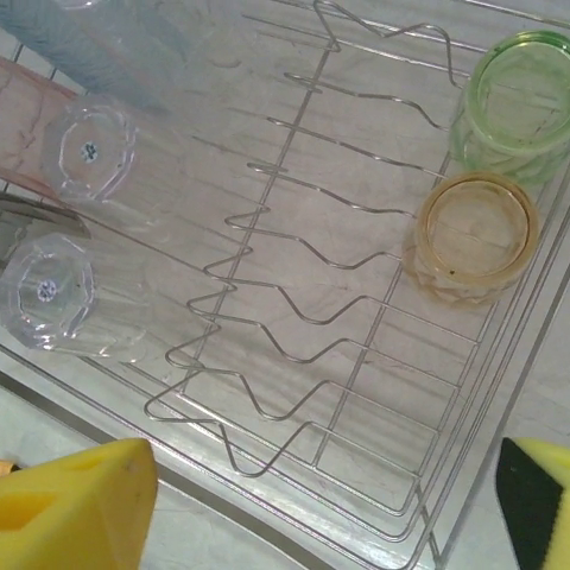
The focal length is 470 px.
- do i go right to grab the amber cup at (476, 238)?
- Yes
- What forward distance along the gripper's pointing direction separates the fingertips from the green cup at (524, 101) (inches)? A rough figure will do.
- 7 in
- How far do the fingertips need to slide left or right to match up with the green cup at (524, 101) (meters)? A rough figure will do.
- 0.09 m right
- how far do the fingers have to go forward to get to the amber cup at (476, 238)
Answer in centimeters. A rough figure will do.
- 14 cm
